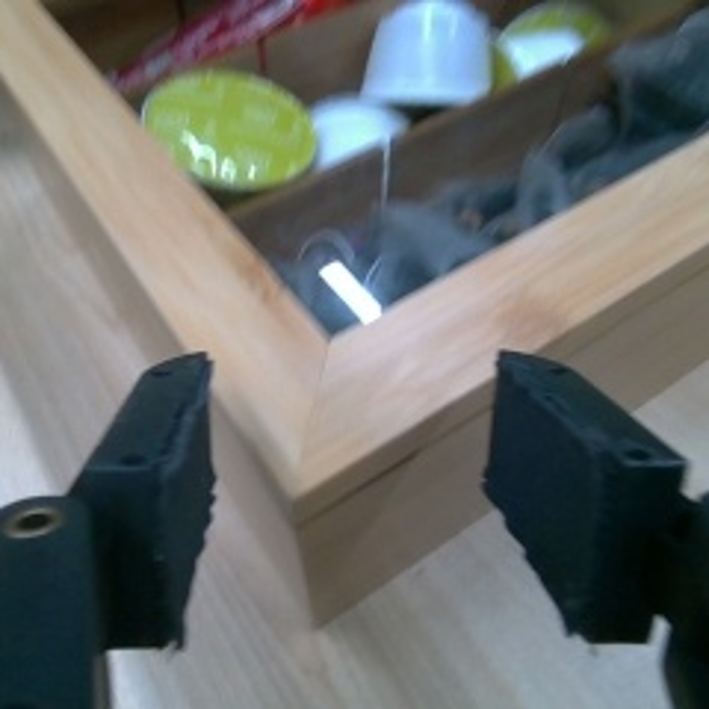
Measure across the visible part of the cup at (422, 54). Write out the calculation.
Real size ≈ 4.0 cm
Opposite edges: (370, 54), (488, 54)
Apparent size = 488 − 370 = 118 px
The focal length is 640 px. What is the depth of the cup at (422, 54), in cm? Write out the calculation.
Depth = focal length × real size ÷ apparent size = 640 × 4.0 ÷ 118 = 21.7 cm
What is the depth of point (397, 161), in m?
0.179
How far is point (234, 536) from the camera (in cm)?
18.9
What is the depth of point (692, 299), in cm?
15.3
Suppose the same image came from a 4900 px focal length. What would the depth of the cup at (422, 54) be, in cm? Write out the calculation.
Depth = focal length × real size ÷ apparent size = 4900 × 4.0 ÷ 118 = 166.1 cm
